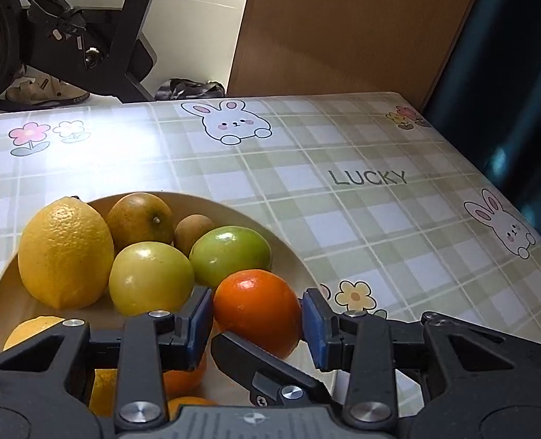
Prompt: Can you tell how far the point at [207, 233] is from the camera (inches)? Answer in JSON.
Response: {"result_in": 8.7}

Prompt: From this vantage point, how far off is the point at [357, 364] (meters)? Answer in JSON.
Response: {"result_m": 0.079}

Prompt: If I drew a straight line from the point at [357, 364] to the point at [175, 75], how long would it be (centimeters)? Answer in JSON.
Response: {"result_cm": 122.3}

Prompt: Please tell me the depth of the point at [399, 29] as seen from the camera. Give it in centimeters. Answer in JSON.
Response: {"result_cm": 48.8}

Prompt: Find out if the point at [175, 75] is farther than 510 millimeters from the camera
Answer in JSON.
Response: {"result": true}

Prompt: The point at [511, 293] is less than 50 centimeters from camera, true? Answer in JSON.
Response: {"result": true}

